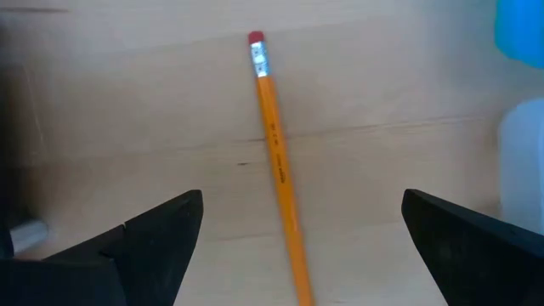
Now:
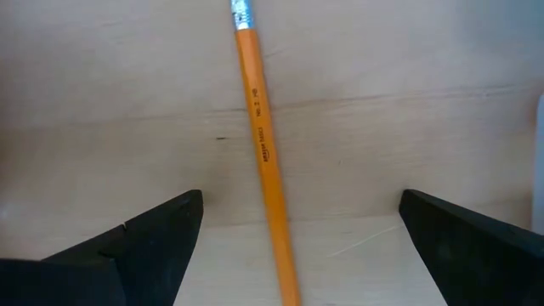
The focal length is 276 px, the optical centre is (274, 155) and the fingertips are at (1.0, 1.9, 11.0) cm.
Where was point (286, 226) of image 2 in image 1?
[299, 235]
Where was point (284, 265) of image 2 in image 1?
[299, 269]
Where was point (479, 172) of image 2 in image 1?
[456, 185]
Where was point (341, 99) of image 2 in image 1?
[343, 128]
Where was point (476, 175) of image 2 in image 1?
[454, 187]
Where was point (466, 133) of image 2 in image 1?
[443, 154]
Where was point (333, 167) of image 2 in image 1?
[339, 184]
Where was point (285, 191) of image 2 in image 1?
[298, 206]
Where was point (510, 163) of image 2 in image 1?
[480, 178]
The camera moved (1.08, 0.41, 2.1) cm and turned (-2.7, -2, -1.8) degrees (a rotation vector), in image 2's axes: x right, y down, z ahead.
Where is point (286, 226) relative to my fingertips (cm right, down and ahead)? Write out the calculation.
Same point in image 1: (299, 235)
Lens distortion: small
Corrected for the turn = (299, 235) rotated by (2.7, 2, 1.8) degrees = (306, 222)
Disparity in x = 306 - 286 = 20 px
Pixels from centre = 306 - 274 = 32 px
Depth = (focal length * move right - pixels from centre * move ahead) / disparity = (276 * 1.08 - 32 * 2.1) / 20 = (298.08 - 67.2) / 20 = 230.88 / 20 = 11.5 cm
Right of the camera = (x - centre x) * depth / focal length = (286 - 274) * 11.5 / 276 = 0.5 cm
Down from the camera = (y - centre y) * depth / focal length = (226 - 155) * 11.5 / 276 = 3.0 cm
Offset = (right, down, depth) - fingertips = (0.5, 3.0, 11.5) - (1.0, 1.9, 11.0) = (-0.5, 1.1, 0.5) cm
Would closing now pinch that exact spot? maybe
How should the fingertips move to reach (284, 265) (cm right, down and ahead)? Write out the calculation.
Same point in image 1: (299, 269)
Lens distortion: small
Corrected for the turn = (299, 269) rotated by (2.7, 2, 1.8) degrees = (305, 255)
Disparity in x = 305 - 284 = 21 px
Pixels from centre = 305 - 274 = 31 px
Depth = (focal length * move right - pixels from centre * move ahead) / disparity = (276 * 1.08 - 31 * 2.1) / 21 = (298.08 - 65.1) / 21 = 232.98 / 21 = 11.1 cm
Right of the camera = (x - centre x) * depth / focal length = (284 - 274) * 11.1 / 276 = 0.4 cm
Down from the camera = (y - centre y) * depth / focal length = (265 - 155) * 11.1 / 276 = 4.4 cm
Offset = (right, down, depth) - fingertips = (0.4, 4.4, 11.1) - (1.0, 1.9, 11.0) = (-0.6, 2.5, 0.1) cm
Would closing now pinch that exact spot? no
